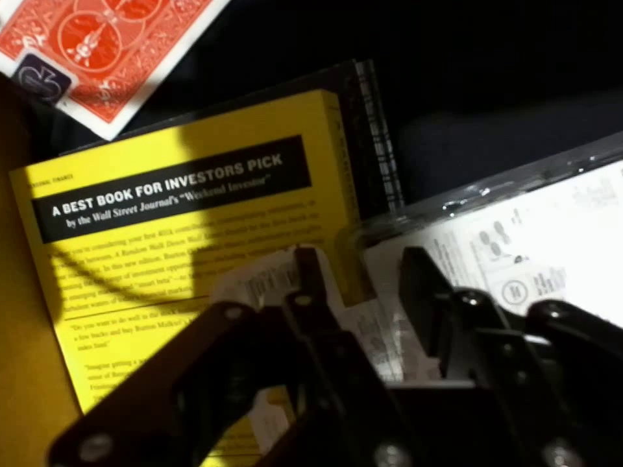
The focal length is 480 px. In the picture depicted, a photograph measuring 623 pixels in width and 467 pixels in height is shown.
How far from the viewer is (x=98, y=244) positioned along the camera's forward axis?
0.197 metres

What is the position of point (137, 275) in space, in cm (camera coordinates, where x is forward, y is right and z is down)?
(19.7, -7.4, 1.8)

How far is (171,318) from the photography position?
0.651ft

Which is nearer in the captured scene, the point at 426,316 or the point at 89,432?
the point at 89,432

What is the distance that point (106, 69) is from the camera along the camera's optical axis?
206 millimetres

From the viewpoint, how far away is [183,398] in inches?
3.53

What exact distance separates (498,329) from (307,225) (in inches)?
3.39

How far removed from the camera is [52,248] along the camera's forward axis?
0.657ft

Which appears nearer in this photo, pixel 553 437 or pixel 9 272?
pixel 553 437

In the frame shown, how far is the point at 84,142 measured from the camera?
0.726 feet

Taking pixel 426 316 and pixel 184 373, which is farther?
pixel 426 316

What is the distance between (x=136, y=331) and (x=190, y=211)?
0.059 m

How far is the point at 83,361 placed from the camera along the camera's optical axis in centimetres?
20.7

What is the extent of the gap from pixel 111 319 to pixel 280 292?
79 mm

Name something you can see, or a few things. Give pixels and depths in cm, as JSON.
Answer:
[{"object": "red card deck", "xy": [100, 49], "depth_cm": 20.1}, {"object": "plastic package", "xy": [581, 252], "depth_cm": 18.9}, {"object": "yellow book", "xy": [132, 273], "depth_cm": 19.8}, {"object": "barcode", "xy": [259, 279], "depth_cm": 18.4}]

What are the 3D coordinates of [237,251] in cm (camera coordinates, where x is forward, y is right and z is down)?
(19.0, -3.0, 0.7)

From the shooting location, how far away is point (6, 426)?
0.171m

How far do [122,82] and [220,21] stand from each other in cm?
5.5
